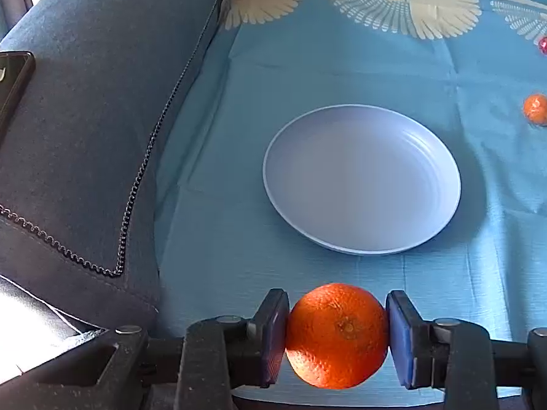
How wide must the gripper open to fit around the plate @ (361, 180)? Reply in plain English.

Best guess: 20 centimetres.

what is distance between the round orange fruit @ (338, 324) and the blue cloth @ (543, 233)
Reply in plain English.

roughly 39 centimetres

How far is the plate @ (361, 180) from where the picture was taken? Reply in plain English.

Somewhere near 47 centimetres.

